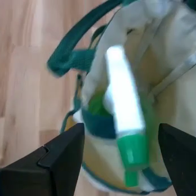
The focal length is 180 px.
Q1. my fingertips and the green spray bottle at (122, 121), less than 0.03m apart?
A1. Yes

